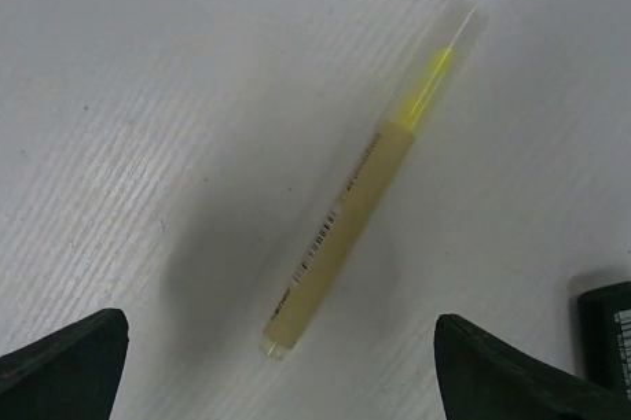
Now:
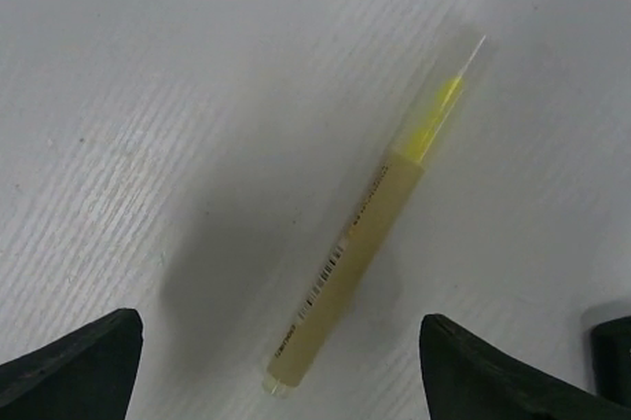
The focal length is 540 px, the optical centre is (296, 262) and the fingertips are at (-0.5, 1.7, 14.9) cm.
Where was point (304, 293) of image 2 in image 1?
[299, 256]
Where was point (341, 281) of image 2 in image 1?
[336, 244]
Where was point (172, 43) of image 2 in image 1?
[174, 16]
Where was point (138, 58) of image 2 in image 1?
[140, 30]
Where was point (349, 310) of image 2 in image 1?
[344, 274]
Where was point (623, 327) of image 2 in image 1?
[608, 293]
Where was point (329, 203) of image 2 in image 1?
[323, 170]
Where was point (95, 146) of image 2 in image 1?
[99, 113]
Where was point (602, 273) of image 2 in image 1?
[588, 242]
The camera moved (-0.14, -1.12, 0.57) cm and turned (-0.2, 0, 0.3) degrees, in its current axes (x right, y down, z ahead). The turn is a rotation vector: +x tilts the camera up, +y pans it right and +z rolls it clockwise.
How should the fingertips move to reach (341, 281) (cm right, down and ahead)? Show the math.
In image 1: (336, 244)
Lens distortion: small
With the camera's turn undone = (336, 244) rotated by (0.2, 0, -0.3) degrees = (336, 242)
Disparity in y = 242 - 281 = -39 px
Pixels from centre = 242 - 262 = -20 px
Depth = (focal length * move down - pixels from centre * move ahead) / disparity = (540 * (-1.12) - (-20) * 0.57) / (-39) = (-604.8 - (-11.4)) / (-39) = -593.4 / (-39) = 15.2 cm
Right of the camera = (x - centre x) * depth / focal length = (341 - 296) * 15.2 / 540 = 1.3 cm
Down from the camera = (y - centre y) * depth / focal length = (281 - 262) * 15.2 / 540 = 0.5 cm
Offset = (right, down, depth) - fingertips = (1.3, 0.5, 15.2) - (-0.5, 1.7, 14.9) = (1.8, -1.2, 0.3) cm
Between the fingers? maybe
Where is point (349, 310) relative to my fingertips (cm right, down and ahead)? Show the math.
In image 1: (344, 274)
Lens distortion: small
With the camera's turn undone = (344, 274) rotated by (0.2, 0, -0.3) degrees = (344, 272)
Disparity in y = 272 - 310 = -38 px
Pixels from centre = 272 - 262 = 10 px
Depth = (focal length * move down - pixels from centre * move ahead) / disparity = (540 * (-1.12) - 10 * 0.57) / (-38) = (-604.8 - 5.7) / (-38) = -610.5 / (-38) = 16.1 cm
Right of the camera = (x - centre x) * depth / focal length = (349 - 296) * 16.1 / 540 = 1.6 cm
Down from the camera = (y - centre y) * depth / focal length = (310 - 262) * 16.1 / 540 = 1.4 cm
Offset = (right, down, depth) - fingertips = (1.6, 1.4, 16.1) - (-0.5, 1.7, 14.9) = (2.1, -0.3, 1.2) cm
Between the fingers? maybe
